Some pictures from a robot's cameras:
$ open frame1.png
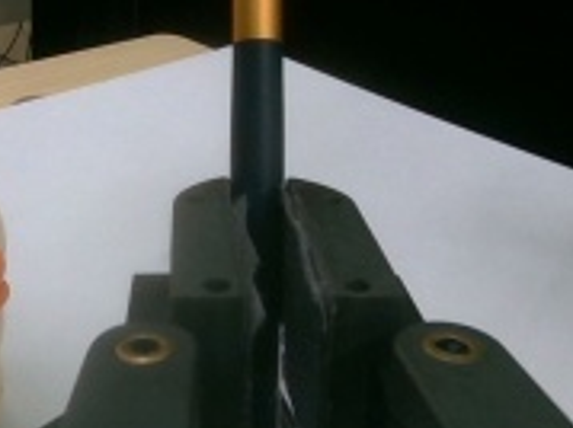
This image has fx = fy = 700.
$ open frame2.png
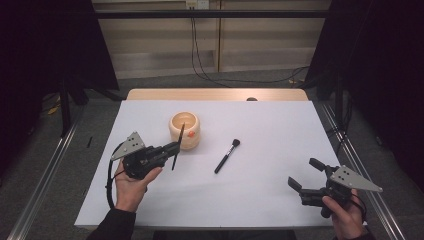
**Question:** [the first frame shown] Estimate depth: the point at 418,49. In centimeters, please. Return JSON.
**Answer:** {"value_cm": 114.2}

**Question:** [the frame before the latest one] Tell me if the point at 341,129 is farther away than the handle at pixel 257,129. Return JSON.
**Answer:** {"value": true}

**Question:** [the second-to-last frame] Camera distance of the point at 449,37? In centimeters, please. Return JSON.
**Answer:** {"value_cm": 110.5}

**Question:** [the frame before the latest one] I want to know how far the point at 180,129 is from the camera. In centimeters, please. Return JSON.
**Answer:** {"value_cm": 51.1}

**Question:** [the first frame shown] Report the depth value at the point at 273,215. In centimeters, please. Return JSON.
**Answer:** {"value_cm": 9.1}

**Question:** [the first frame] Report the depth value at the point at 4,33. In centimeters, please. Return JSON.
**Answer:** {"value_cm": 194.4}

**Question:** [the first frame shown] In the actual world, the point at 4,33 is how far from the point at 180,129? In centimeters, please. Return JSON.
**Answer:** {"value_cm": 168.5}

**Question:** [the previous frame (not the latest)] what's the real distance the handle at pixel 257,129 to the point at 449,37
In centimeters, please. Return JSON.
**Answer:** {"value_cm": 107.8}

